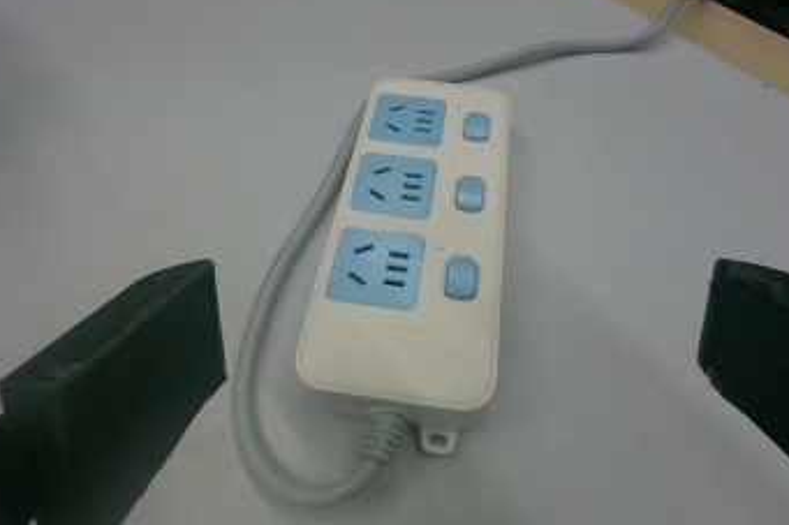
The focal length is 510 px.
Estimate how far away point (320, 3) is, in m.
0.344
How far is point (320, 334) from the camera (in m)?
0.175
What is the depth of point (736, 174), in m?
0.260
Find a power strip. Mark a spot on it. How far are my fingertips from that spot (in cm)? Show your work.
Where the fingertips would meet: at (455, 276), depth: about 11.2 cm
Power strip: at (396, 348), depth: about 17.3 cm
Ahead = object depth - fingertip depth = 17.3 - 11.2 = 6.1 cm
Right of the fingertips: about -1.5 cm
Down from the fingertips: about 2.8 cm
Distance = sqrt(ahead^2 + right^2 + down^2) = sqrt(6.1^2 + (-1.5)^2 + 2.8^2) = 6.9 cm
